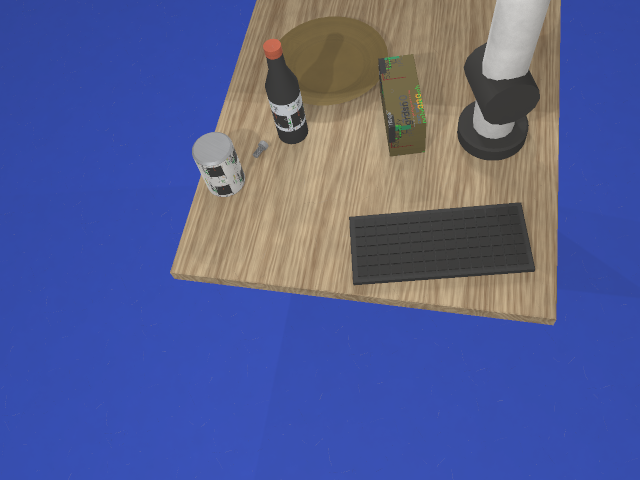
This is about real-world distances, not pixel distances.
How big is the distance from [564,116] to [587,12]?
1.789ft

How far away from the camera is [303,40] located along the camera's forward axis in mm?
1371

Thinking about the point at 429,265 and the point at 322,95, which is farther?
the point at 322,95

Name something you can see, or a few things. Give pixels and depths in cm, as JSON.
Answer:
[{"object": "keyboard", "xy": [440, 244], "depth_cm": 109.6}, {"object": "can", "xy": [218, 164], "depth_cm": 112.2}]

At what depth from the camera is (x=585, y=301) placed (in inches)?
79.26

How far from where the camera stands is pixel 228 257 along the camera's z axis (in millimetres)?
1151

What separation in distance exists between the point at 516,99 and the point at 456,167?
0.179 metres

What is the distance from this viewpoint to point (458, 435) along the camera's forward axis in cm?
186.6

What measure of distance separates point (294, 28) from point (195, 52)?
4.868 ft

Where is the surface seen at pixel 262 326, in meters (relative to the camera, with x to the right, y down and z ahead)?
(-0.188, 0.282, 2.100)

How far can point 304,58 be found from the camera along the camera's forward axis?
135.5 cm

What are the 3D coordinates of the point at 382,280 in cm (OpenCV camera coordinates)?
(10.5, 6.8, 108.1)

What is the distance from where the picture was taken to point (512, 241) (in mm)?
1083

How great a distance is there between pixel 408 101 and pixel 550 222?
0.327 m

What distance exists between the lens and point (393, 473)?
1.837m

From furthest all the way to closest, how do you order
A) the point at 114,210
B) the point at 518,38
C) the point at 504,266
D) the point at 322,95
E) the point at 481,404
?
the point at 114,210
the point at 481,404
the point at 322,95
the point at 504,266
the point at 518,38

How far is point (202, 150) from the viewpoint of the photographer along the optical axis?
1134mm

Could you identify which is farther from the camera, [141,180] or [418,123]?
[141,180]
